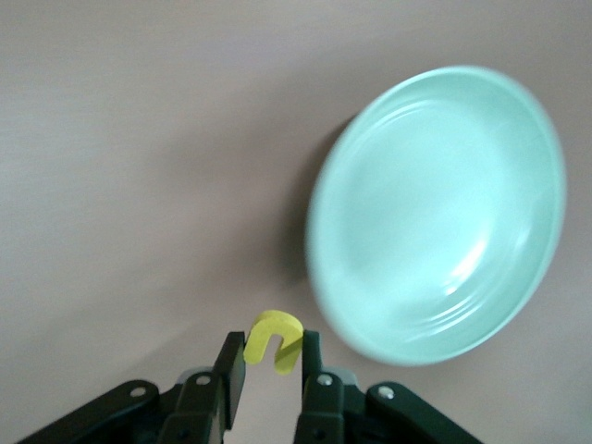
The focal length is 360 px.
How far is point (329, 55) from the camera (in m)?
0.220
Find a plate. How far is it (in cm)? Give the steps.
Pixel: (437, 210)
Endpoints: (435, 70), (435, 362)
Size in the image = 362 - 70 = 292 px
Real size ~ 19.9 cm
Depth = focal length * real size / size in the image = 360 * 19.9 / 292 = 24.5 cm
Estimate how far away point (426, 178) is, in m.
0.251
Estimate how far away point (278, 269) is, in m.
0.237
